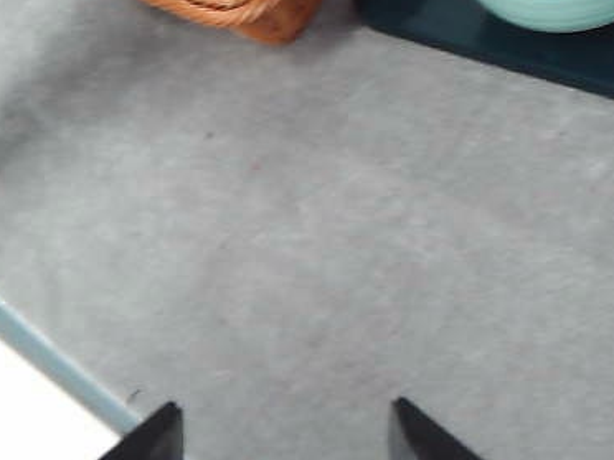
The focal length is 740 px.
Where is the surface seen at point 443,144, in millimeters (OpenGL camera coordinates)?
(68, 43, -378)

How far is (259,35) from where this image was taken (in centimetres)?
43.3

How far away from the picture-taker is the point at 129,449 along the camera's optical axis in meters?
0.102

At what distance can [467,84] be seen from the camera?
38.9 cm

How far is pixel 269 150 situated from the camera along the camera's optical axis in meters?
0.418

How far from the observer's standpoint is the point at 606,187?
1.109ft

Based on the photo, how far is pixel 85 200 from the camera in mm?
456

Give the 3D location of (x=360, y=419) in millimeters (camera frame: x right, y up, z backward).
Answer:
(24, -85, -332)

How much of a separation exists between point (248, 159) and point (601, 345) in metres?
0.209

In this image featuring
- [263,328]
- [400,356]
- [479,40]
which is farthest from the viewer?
[479,40]

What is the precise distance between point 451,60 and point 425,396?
0.594ft

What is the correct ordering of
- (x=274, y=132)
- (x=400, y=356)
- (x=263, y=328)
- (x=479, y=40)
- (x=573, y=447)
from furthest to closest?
(x=274, y=132), (x=479, y=40), (x=263, y=328), (x=400, y=356), (x=573, y=447)

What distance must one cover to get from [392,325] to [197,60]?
22.6cm

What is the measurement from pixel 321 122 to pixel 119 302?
150 mm

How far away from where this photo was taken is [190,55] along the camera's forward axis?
47.5 centimetres

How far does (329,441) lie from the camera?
1.092 ft

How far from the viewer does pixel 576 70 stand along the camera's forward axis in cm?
36.4

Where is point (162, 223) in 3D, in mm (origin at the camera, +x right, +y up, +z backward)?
(-83, 4, -424)

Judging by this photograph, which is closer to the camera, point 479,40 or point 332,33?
point 479,40

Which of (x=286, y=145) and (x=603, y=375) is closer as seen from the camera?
(x=603, y=375)

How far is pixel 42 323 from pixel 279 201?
0.157 meters

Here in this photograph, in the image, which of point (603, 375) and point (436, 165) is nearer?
point (603, 375)

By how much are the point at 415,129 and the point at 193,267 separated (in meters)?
0.139
